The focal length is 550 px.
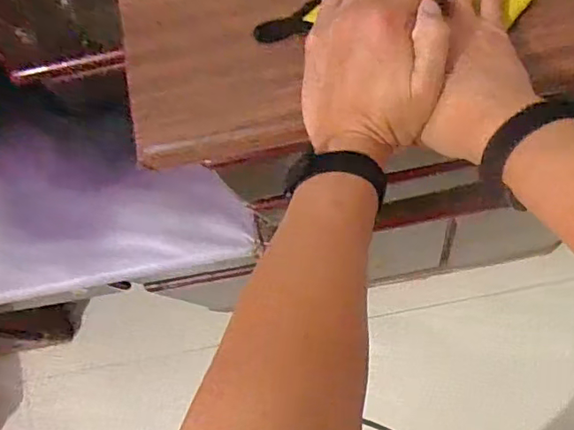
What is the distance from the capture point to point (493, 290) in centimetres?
120.0

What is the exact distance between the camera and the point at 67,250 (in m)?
0.953

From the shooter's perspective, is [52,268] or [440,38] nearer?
[440,38]

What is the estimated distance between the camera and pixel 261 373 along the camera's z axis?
244 millimetres

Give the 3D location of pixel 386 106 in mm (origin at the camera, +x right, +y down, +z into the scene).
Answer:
(73, -71, 388)

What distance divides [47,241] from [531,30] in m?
0.789

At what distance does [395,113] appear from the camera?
388 millimetres

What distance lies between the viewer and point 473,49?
0.395m

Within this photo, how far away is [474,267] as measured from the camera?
3.996 ft

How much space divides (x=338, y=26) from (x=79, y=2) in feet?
2.107

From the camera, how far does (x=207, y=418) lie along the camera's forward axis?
0.787 ft

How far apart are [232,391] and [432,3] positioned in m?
0.292

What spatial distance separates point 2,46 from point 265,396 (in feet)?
2.886

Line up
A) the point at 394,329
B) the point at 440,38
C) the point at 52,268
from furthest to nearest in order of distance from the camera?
the point at 394,329, the point at 52,268, the point at 440,38

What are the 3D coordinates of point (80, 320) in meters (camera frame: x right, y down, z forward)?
(-0.548, 0.311, 1.630)

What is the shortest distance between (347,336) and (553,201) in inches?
5.69

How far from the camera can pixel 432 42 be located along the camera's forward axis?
0.382 m

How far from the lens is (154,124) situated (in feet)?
1.568

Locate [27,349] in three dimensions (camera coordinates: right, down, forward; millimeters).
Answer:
(-662, 376, 1575)

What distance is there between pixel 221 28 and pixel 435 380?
971 mm

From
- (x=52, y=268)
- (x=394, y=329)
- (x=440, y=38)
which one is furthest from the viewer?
(x=394, y=329)
